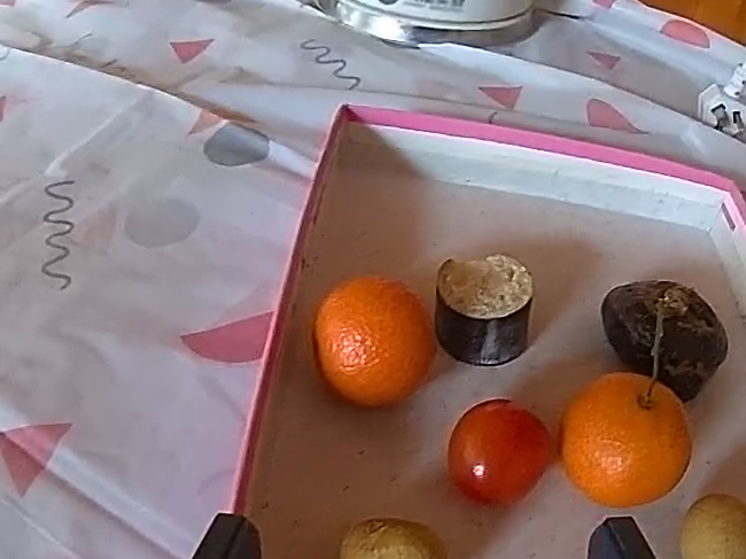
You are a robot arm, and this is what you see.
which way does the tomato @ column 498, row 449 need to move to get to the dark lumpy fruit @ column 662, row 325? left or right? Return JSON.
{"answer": "right"}
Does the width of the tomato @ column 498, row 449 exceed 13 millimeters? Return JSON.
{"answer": true}
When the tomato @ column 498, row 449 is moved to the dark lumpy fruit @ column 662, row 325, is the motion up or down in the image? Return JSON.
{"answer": "up"}
